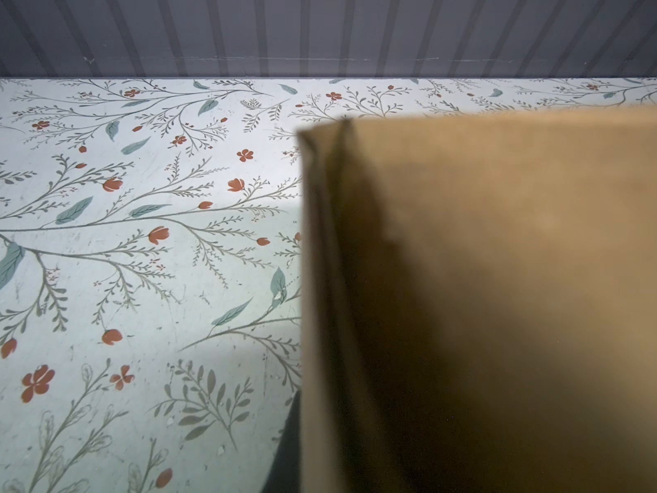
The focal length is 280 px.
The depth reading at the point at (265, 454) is 139mm.
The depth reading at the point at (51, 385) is 144mm.
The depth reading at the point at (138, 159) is 249mm.
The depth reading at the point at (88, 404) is 141mm.
